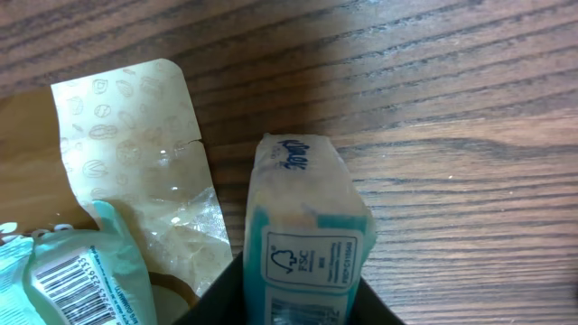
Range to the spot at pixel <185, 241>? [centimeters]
11.2 centimeters.
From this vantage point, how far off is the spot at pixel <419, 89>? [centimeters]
9.2 centimeters.
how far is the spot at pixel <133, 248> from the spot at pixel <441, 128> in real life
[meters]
0.110 meters.
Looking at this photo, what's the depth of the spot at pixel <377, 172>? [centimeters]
10.4 centimeters.
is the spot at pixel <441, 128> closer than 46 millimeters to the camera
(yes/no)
No.
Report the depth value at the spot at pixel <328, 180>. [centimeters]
6.8 centimeters.
